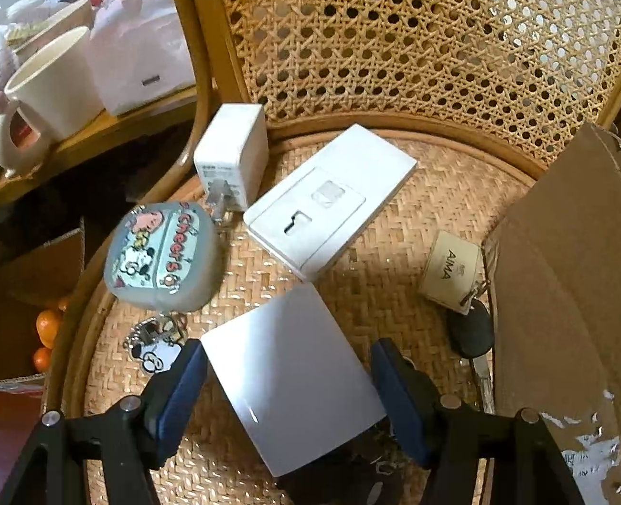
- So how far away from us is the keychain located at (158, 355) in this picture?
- 12.5 centimetres
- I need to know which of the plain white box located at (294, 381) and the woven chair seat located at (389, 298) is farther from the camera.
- the woven chair seat
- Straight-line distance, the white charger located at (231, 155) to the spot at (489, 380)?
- 17.8 centimetres
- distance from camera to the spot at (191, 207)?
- 13.9 centimetres
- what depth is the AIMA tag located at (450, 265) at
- 15.5 centimetres
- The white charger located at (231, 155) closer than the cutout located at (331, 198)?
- yes
